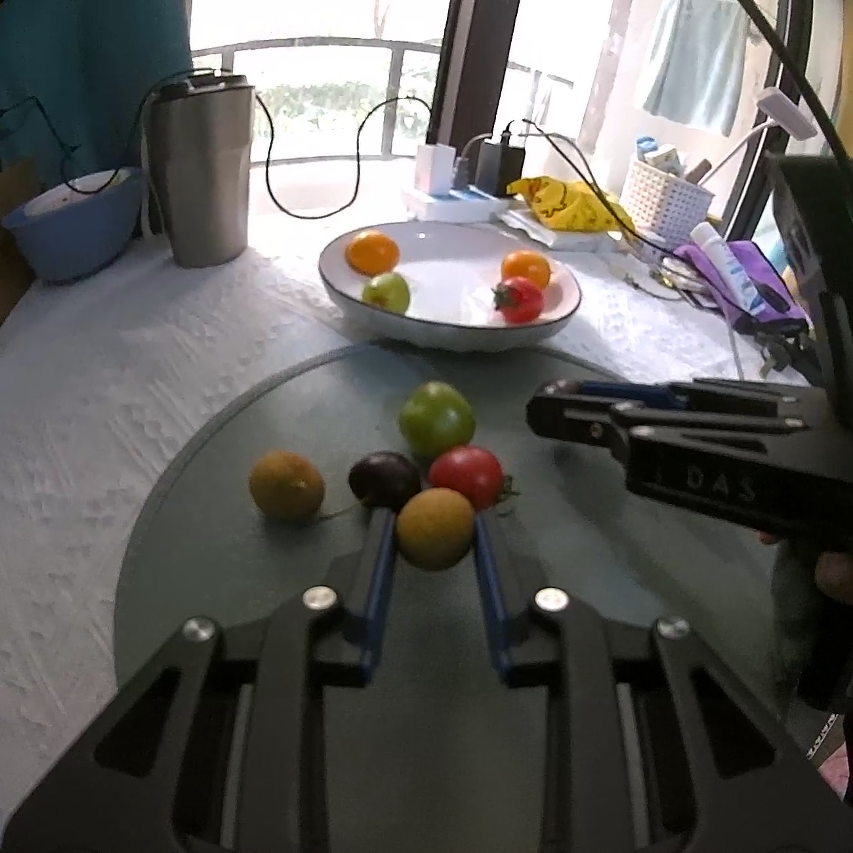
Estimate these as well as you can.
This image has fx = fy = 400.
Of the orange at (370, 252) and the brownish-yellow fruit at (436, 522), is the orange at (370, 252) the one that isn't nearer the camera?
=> yes
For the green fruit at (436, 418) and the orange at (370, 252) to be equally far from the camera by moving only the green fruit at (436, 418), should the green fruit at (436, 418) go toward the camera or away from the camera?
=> away from the camera
